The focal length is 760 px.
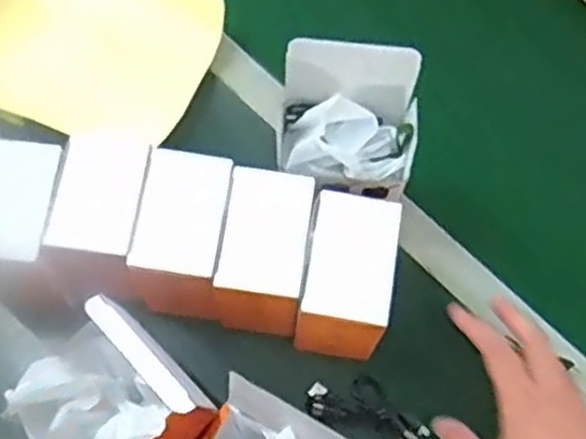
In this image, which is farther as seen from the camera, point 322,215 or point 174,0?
point 174,0

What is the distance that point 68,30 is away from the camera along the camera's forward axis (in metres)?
0.722

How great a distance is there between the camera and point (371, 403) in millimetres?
629

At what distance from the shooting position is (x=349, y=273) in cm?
55.3

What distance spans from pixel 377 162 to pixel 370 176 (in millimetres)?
13

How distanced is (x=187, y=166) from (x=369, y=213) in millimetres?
142

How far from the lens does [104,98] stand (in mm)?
726

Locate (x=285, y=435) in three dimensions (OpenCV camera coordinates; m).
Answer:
(-0.005, 0.136, 0.477)

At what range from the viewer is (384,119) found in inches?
23.54

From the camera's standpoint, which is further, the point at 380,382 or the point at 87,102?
the point at 87,102

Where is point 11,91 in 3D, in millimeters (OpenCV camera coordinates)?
(-267, -121, 725)

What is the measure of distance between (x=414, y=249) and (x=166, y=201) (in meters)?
0.215

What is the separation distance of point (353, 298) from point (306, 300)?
3.3cm

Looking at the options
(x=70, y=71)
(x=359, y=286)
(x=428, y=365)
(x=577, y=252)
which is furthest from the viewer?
(x=577, y=252)

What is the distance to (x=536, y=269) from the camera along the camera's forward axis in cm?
96.9

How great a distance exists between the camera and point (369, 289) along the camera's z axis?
0.546 m

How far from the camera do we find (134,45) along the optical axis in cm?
72.8

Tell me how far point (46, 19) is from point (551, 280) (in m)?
0.662

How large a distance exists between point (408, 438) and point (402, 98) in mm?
269

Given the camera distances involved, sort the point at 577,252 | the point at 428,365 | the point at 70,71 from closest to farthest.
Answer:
the point at 428,365
the point at 70,71
the point at 577,252

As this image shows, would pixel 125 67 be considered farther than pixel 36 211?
Yes

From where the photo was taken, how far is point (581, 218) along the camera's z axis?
0.937 metres

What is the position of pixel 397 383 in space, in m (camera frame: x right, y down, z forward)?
(0.087, 0.137, 0.629)
